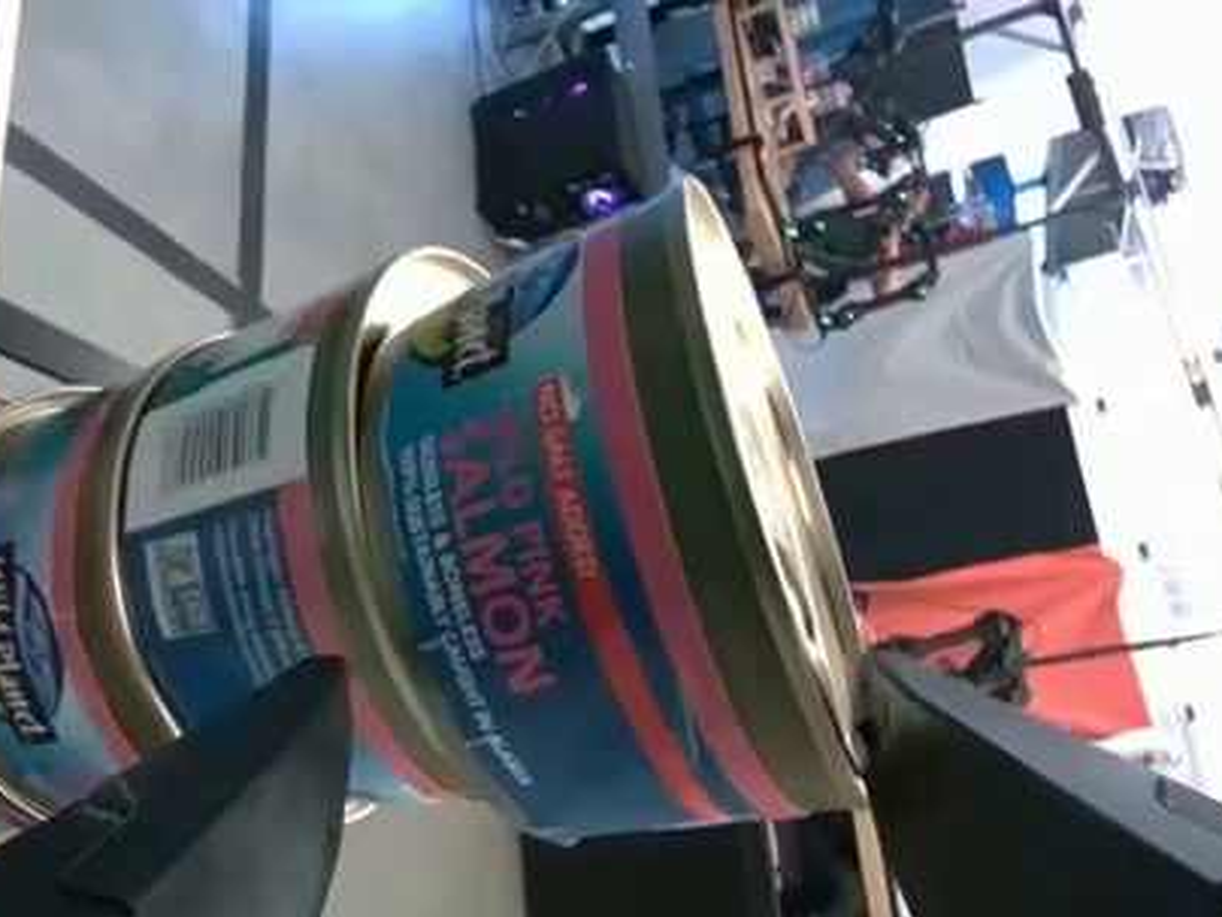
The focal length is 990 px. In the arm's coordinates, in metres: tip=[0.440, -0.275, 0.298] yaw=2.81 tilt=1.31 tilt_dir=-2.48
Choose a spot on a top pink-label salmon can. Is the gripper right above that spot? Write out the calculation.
Top pink-label salmon can: at (570, 546)
Going straight down, the gripper lands at: (626, 705)
Gap right in the image ≈ -0.013 m
Gap up in the image ≈ 0.013 m
Image right, in the arm's axes = (cos(yaw), sin(yaw)) = (cos(2.81), sin(2.81)) = (-0.946, 0.326)
Image up, in the arm's axes = (-sin(yaw), cos(yaw)) = (-0.326, -0.946)
Move = gap right × image right + gap up × image up = -0.013 × (-0.946, 0.326) + 0.013 × (-0.326, -0.946) = (0.008, -0.017) m
Target = tip + move = (0.440, -0.275) + (0.008, -0.017) = (0.448, -0.292) m
Distance to move = √(0.008² + (-0.017)²) = 0.019 m
Lined up (within 0.02 m)? 0.019 < 0.02, so yes
